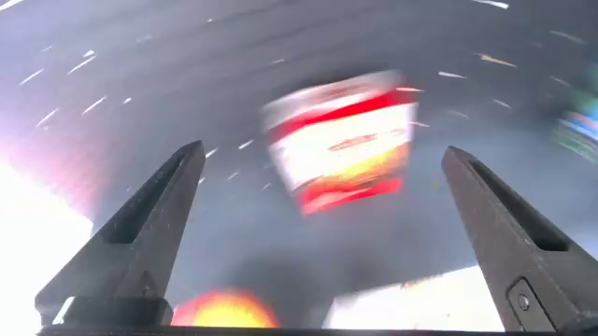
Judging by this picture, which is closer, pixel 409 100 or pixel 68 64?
pixel 68 64

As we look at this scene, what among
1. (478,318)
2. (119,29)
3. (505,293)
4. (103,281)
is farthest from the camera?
(478,318)

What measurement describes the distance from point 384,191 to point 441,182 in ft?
0.230

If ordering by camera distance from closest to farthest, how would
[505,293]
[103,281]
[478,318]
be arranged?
[103,281], [505,293], [478,318]

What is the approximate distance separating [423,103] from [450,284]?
0.190 metres

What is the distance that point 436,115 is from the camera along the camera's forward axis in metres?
0.351

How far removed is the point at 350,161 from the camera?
0.304 m

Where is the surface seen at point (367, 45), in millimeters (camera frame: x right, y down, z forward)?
(56, -108, 260)

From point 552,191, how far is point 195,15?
0.387 m

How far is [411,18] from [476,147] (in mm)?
205

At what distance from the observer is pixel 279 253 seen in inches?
13.51

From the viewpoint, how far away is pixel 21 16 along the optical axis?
0.193m

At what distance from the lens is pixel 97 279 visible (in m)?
0.066

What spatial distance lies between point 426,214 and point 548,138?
17.7 cm

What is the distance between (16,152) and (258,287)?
26.3 centimetres

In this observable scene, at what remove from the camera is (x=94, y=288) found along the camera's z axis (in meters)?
0.064

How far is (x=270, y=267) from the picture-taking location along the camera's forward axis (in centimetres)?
33.7

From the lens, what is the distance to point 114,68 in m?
0.230

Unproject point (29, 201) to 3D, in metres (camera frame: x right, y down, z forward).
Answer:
(-0.294, 0.031, 0.323)

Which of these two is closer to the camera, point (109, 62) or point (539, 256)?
point (539, 256)

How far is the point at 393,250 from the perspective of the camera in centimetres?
33.4

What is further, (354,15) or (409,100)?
(409,100)

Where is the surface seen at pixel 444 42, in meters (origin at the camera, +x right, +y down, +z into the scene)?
(0.127, -0.117, 0.274)
